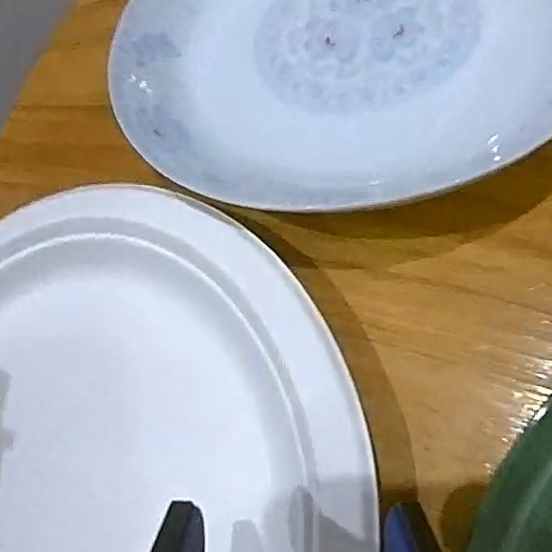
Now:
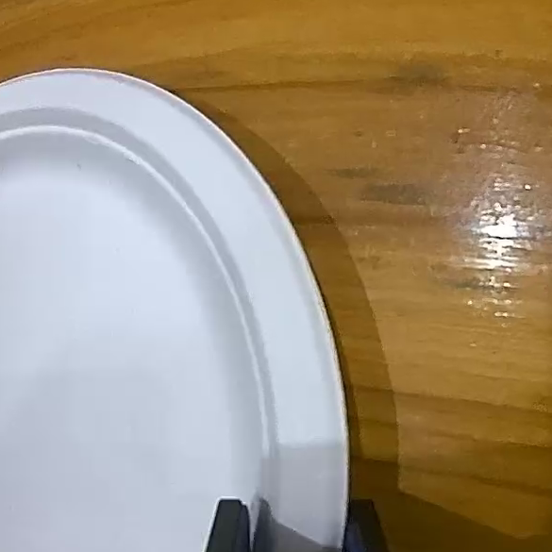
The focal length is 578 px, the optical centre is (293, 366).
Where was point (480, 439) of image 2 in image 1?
out of view
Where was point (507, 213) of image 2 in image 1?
out of view
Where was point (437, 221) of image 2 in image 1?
out of view
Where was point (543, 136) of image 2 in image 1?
out of view
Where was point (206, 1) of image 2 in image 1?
out of view
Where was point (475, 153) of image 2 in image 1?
out of view
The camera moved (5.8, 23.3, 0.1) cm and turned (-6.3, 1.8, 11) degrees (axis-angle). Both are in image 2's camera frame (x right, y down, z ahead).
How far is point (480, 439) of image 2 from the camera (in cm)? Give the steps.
In image 1: out of view, so can't triangulate
Depth by eye ≈ 12.4 cm
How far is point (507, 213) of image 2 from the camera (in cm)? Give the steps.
In image 1: out of view, so can't triangulate
Depth by eye ≈ 12.3 cm
